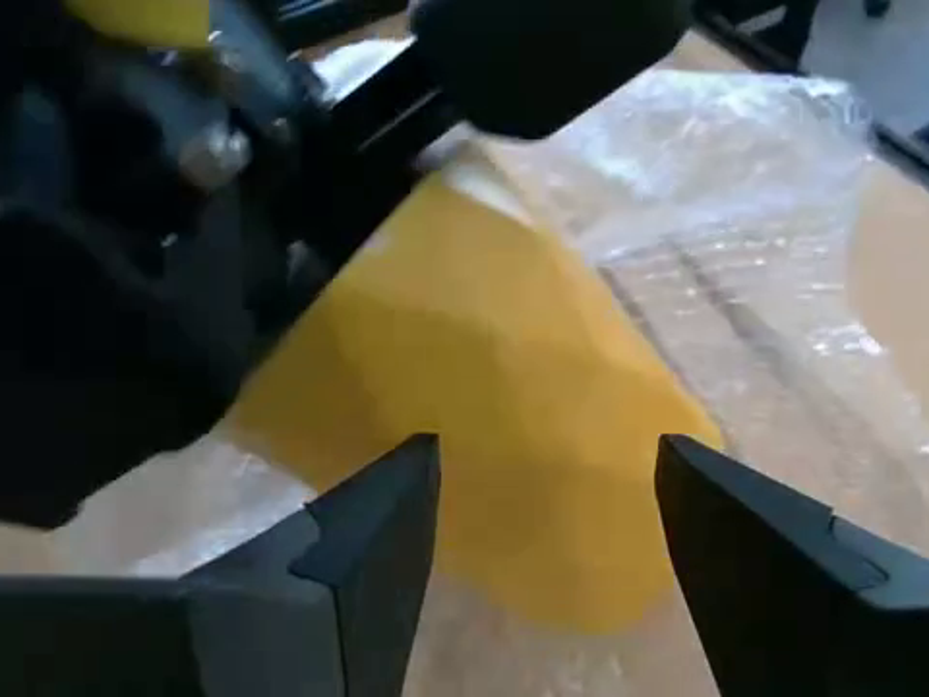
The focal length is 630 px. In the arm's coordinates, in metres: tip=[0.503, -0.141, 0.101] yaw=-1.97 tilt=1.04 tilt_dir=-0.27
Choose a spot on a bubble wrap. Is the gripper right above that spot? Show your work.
Bubble wrap: at (740, 215)
Going straight down, the gripper lands at: (599, 623)
Gap right in the image ≈ 0.077 m
Gap up in the image ≈ 0.159 m
Image right, in the arm's axes = (cos(yaw), sin(yaw)) = (cos(-1.97), sin(-1.97)) = (-0.389, -0.921)
Image up, in the arm's axes = (-sin(yaw), cos(yaw)) = (0.921, -0.389)
Move = gap right · image right + gap up · image up = 0.077 · (-0.389, -0.921) + 0.159 · (0.921, -0.389) = (0.116, -0.133) m
New position = tip + move = (0.503, -0.141) + (0.116, -0.133) = (0.619, -0.274) m
Distance to move = √(0.116² + (-0.133)²) = 0.176 m
Lined up (within 0.02 m)? 0.176 ≥ 0.02, so no
